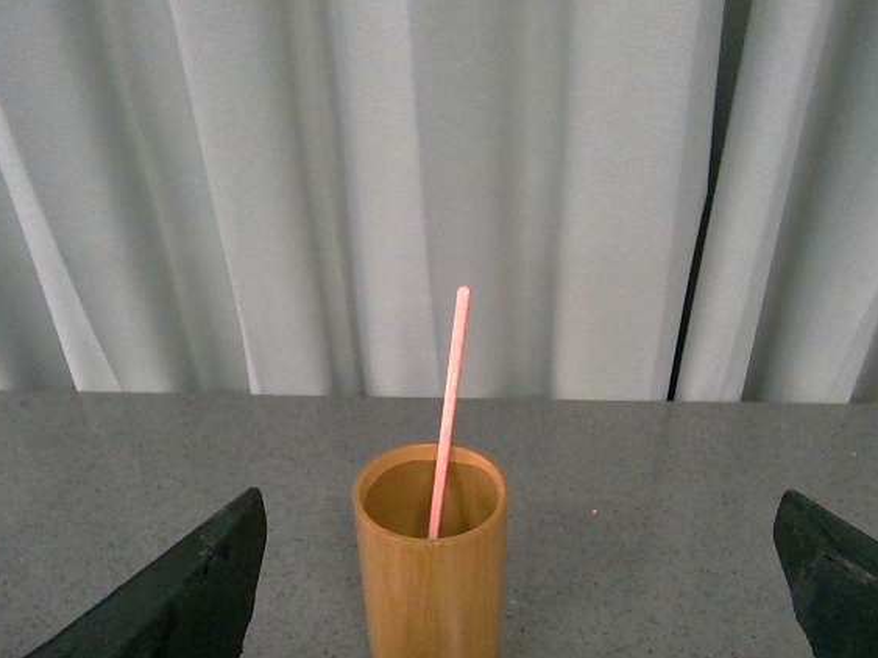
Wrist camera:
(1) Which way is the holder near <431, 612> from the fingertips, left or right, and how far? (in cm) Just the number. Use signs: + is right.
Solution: -2.2
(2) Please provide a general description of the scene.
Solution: A brown cylindrical cup stands on a speckled grey surface, with a slender pink stick leaning inside it. Light grey curtains hang in the background, and two dark gripper fingers are visible at the lower left and lower right edges of the view.
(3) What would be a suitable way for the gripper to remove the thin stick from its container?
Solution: Grip its upper end and lift upward.
